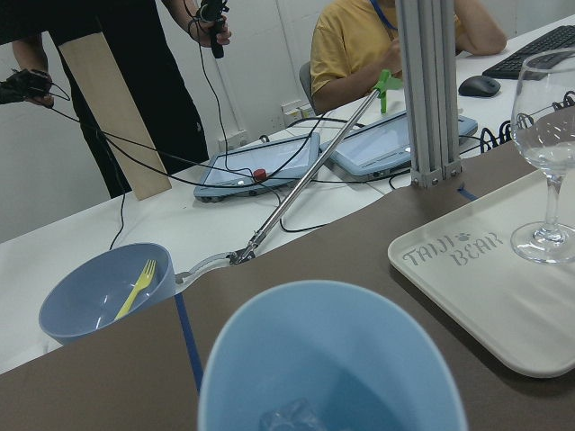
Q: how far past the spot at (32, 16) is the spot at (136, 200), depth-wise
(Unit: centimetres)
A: 23 cm
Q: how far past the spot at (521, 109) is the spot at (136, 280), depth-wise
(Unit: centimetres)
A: 32 cm
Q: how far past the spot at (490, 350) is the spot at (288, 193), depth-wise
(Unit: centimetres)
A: 55 cm
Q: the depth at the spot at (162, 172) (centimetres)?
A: 106 cm
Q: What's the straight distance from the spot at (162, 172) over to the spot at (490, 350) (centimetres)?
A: 89 cm
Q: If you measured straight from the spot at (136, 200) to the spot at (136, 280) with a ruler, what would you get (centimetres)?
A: 45 cm
